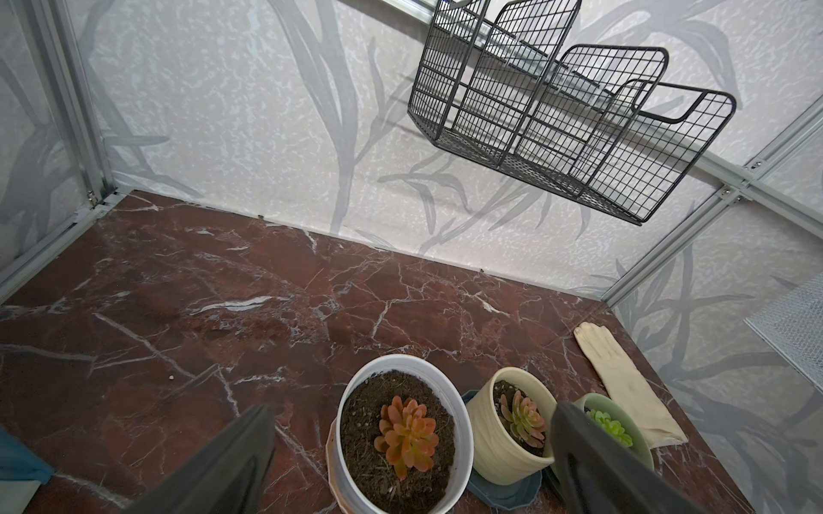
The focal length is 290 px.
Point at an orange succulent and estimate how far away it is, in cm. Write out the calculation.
Pixel: (407, 441)
Edge pixels: (382, 434), (436, 446)
Span in the image = √((436 - 382)² + (446 - 434)²) = 55 px
Actual span ≈ 5.3 cm
Distance from the camera = focal length · actual span / span in the image = 290 · 5.3 / 55 = 27.9 cm
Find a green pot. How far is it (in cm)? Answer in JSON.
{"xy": [596, 402], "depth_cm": 41.2}
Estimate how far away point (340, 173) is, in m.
0.540
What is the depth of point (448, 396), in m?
0.304
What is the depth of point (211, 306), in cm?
39.4
